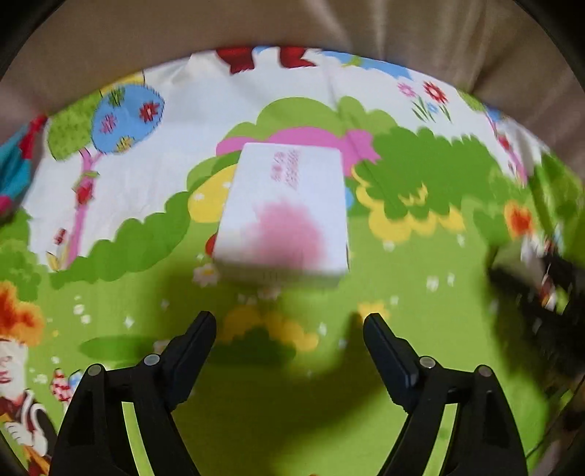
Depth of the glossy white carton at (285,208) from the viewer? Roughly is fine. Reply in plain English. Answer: The glossy white carton at (285,208) lies at roughly 11cm from the camera.
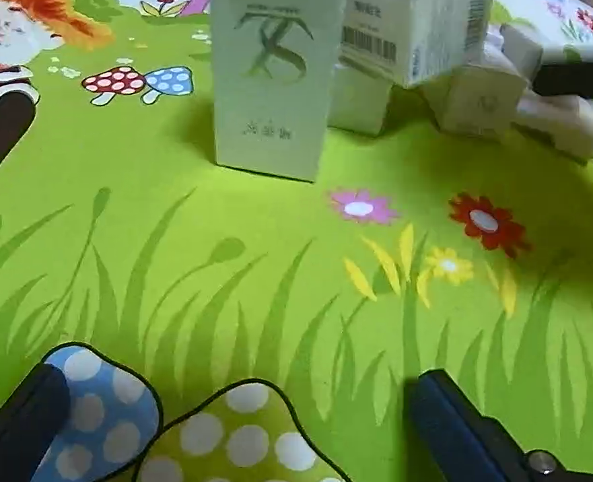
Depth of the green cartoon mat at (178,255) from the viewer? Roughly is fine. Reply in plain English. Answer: The green cartoon mat at (178,255) lies at roughly 14cm from the camera.
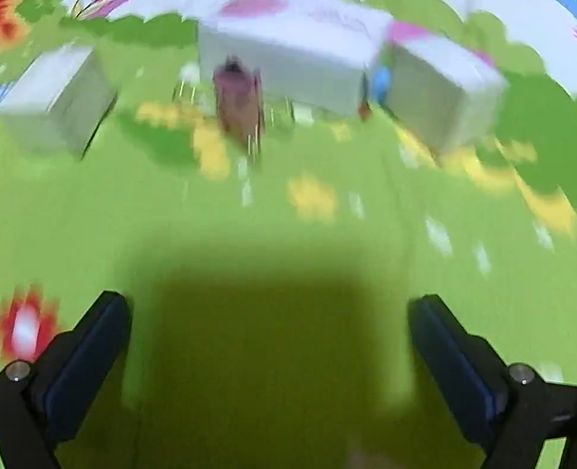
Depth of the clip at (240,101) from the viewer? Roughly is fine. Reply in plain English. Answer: The clip at (240,101) lies at roughly 14cm from the camera.
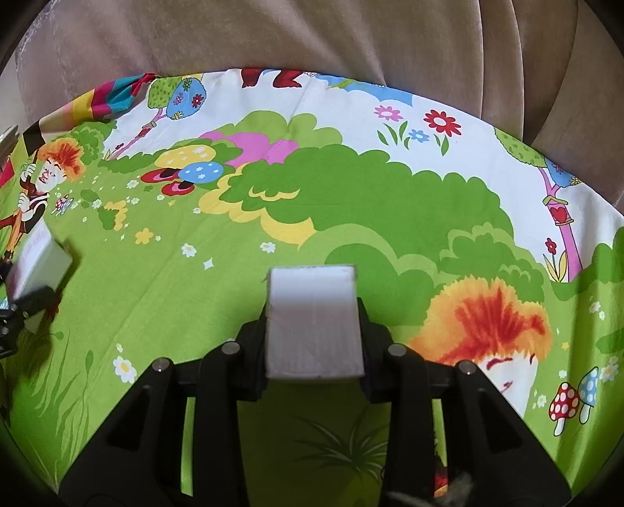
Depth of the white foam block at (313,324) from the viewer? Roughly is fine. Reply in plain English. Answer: The white foam block at (313,324) lies at roughly 8cm from the camera.
